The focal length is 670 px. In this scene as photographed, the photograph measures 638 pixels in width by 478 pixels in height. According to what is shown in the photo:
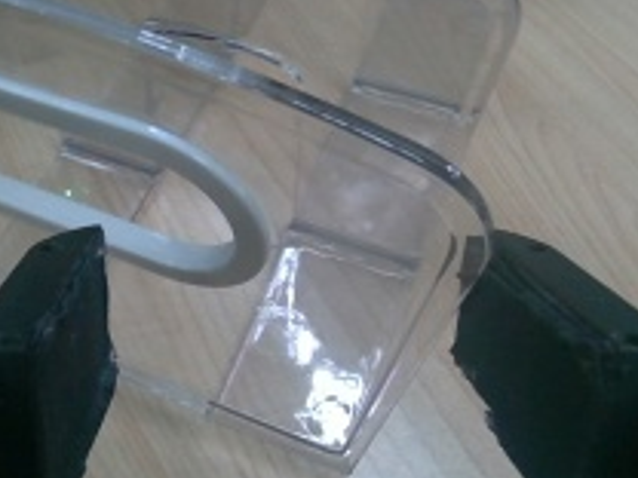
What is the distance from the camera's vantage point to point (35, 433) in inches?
2.63

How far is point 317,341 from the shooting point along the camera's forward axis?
22.8 cm

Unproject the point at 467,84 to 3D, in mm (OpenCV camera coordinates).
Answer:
(62, -67, 297)

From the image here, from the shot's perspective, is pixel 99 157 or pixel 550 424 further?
pixel 99 157

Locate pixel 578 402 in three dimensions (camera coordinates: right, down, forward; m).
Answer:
(0.027, 0.017, 0.075)

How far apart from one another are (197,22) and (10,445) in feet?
0.85

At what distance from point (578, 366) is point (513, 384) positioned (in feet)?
0.04

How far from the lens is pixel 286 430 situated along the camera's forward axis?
208 millimetres

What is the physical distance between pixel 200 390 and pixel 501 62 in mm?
198

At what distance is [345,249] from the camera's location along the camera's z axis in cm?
24.8

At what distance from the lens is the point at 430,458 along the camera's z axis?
209 mm

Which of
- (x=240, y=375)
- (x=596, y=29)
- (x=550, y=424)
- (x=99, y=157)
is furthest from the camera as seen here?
(x=596, y=29)

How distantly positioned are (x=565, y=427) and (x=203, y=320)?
16.3 cm

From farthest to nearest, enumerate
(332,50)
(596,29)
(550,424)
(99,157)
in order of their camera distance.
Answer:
1. (596,29)
2. (332,50)
3. (99,157)
4. (550,424)

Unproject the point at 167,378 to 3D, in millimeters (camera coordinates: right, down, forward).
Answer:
(-49, 45, 212)

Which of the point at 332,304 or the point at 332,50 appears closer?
the point at 332,304

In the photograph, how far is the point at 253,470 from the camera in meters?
0.20

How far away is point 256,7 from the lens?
30.0cm

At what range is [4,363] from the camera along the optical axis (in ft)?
0.21

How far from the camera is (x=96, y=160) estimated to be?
244mm

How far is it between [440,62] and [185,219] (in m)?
0.14

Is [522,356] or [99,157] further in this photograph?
[99,157]

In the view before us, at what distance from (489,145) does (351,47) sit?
7.1 centimetres
